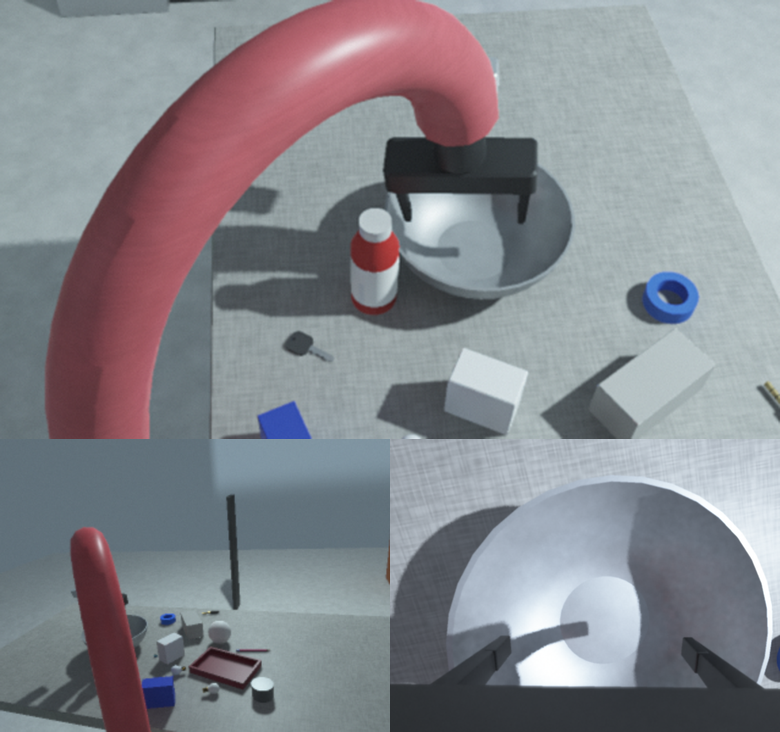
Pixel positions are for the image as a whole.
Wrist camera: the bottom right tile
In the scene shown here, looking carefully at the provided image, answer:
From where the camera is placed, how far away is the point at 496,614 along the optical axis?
0.147 m

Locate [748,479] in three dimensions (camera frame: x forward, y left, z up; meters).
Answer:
(0.183, -0.142, 0.091)

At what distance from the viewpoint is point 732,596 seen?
14.6 cm

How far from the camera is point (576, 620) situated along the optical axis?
18.3cm

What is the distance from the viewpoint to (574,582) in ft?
0.583

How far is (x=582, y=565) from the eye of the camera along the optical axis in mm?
175

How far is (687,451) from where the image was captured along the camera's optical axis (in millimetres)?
177

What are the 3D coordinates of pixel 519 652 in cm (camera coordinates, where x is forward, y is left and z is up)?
(16.4, 5.0, -5.2)

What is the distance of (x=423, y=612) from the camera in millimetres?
177

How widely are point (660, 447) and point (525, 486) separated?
0.372 feet

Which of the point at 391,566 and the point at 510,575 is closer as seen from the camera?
the point at 510,575

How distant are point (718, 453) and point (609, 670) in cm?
20.8

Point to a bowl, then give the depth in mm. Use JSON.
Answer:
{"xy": [612, 588], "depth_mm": 182}

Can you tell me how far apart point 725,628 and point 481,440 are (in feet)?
0.751

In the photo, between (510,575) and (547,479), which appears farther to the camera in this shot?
(547,479)

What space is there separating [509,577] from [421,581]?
8.4 centimetres

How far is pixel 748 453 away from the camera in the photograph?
18.0 cm
